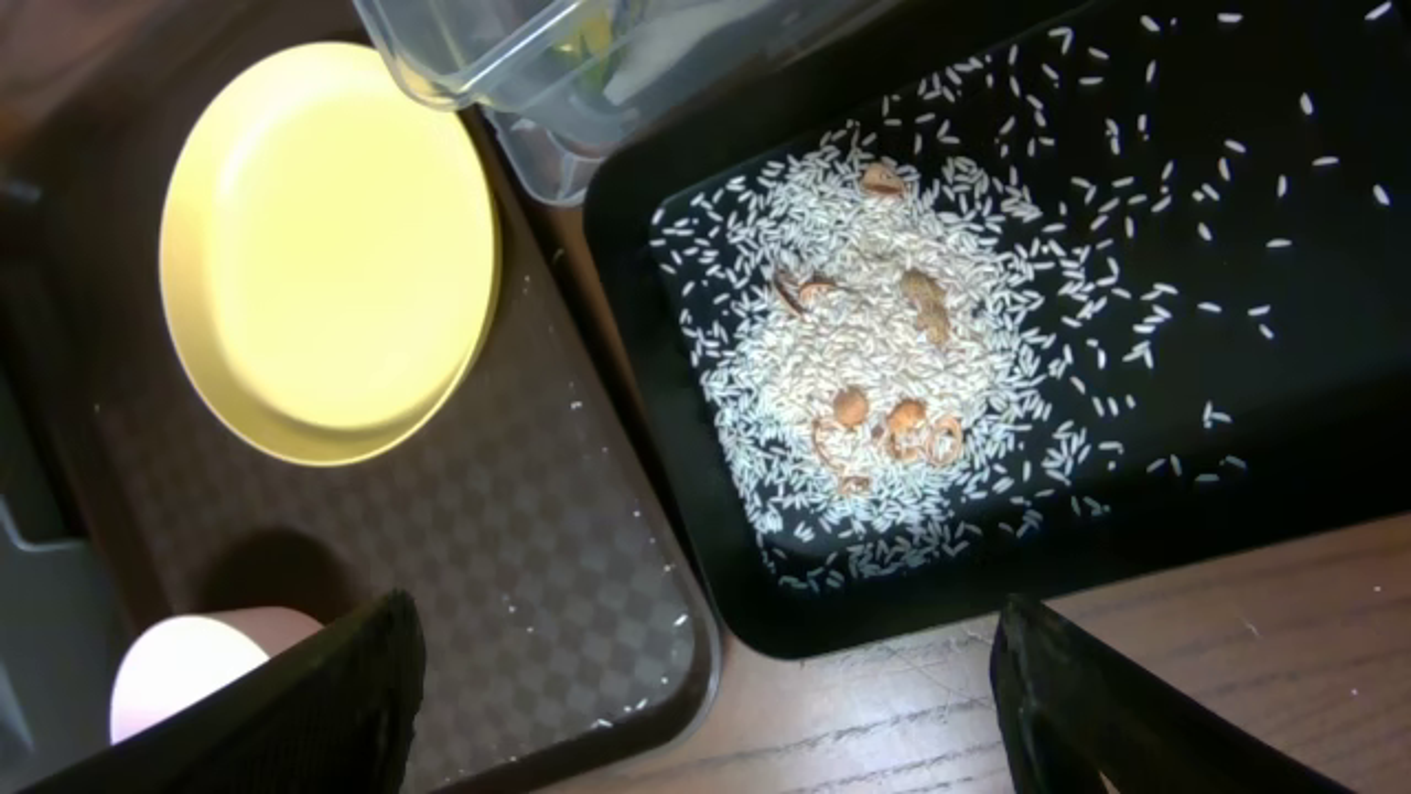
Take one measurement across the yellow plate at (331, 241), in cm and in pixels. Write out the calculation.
True size ≈ 18.7 cm
Opposite edges: (329, 43), (329, 464)
Size in pixels = 464 − 43 = 421 px
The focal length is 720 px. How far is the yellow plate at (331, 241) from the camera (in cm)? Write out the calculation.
Depth = focal length × true size ÷ size in pixels = 720 × 18.7 ÷ 421 = 32.0 cm
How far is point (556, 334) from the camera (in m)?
0.303
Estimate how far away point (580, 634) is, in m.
0.307
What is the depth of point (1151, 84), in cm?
23.4
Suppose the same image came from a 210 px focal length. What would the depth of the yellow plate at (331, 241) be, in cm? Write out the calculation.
Depth = focal length × true size ÷ size in pixels = 210 × 18.7 ÷ 421 = 9.3 cm
